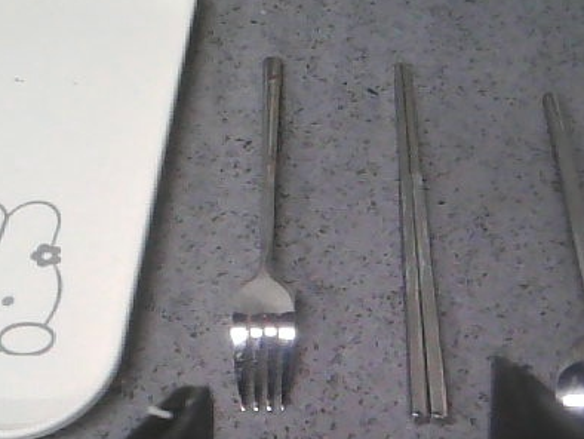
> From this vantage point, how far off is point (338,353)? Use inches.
11 in
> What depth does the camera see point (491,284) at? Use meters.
0.30 m
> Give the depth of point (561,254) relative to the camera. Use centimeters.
30 cm
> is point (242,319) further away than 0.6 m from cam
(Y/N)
N
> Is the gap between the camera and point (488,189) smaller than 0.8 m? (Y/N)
Y
